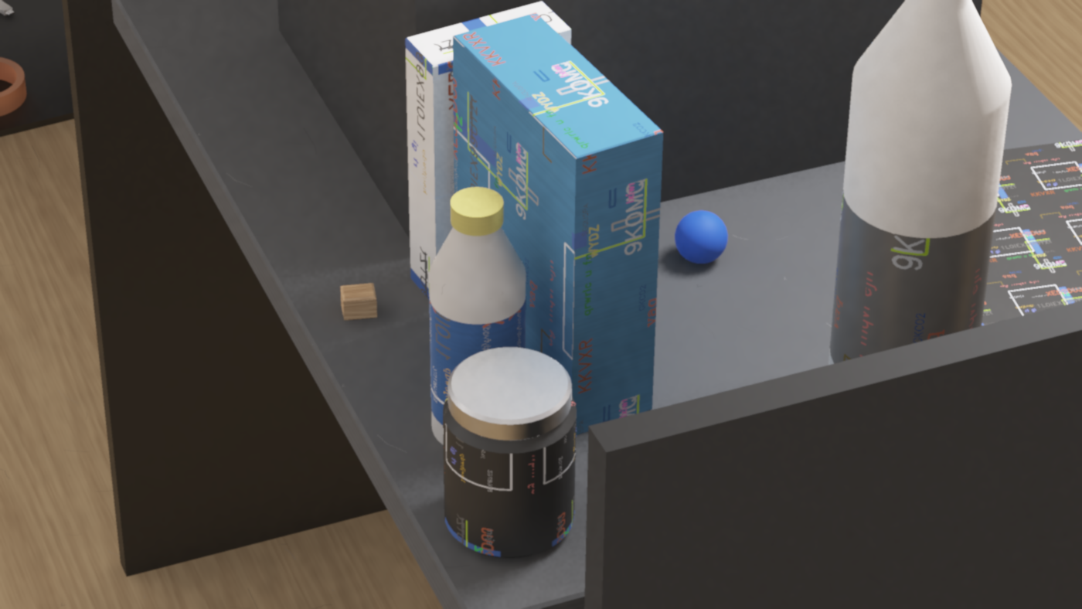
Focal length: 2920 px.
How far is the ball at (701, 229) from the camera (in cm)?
185.3
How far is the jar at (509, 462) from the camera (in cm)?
164.1
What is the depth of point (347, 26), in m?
1.935
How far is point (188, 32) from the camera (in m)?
2.110
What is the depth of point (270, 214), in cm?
192.6
